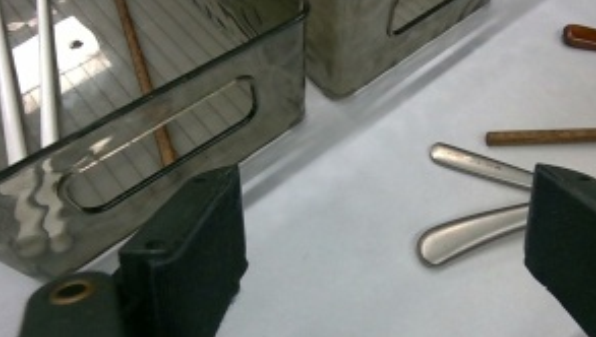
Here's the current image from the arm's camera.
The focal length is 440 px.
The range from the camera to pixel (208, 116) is 25 centimeters.
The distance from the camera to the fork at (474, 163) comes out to 23 centimeters.
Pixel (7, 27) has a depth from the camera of 29 centimeters.
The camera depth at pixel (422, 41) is 26 centimeters.
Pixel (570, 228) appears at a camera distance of 8 centimeters.
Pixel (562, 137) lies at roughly 23 centimeters from the camera.
